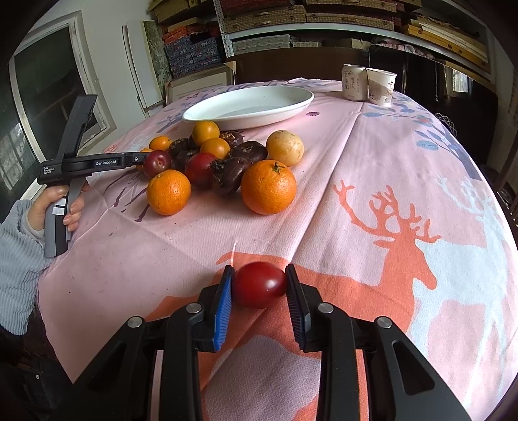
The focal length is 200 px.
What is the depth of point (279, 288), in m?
0.105
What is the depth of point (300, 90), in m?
0.358
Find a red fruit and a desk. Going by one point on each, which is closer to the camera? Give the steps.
Red fruit: pixel (259, 284), depth ~ 10.1 cm
Desk: pixel (372, 194), depth ~ 16.3 cm
Comparison: 10.1 < 16.3
Closer to the camera: red fruit
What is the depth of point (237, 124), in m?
0.269
